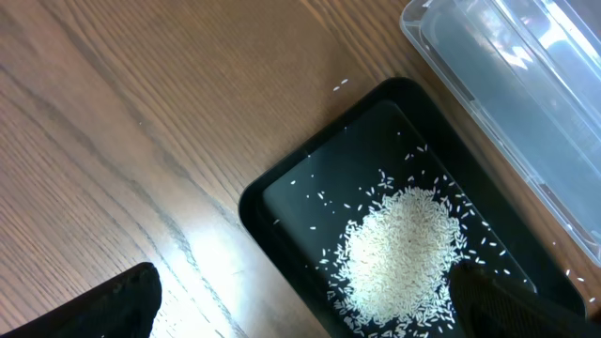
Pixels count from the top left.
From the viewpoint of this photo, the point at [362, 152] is 29 centimeters away.
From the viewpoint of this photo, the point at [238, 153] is 29 centimeters away.
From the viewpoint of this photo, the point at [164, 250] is 28 centimeters away.
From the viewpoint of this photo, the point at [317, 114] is 29 centimeters away.
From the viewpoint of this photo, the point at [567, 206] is 30 centimeters away.
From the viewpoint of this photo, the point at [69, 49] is 29 centimeters away.
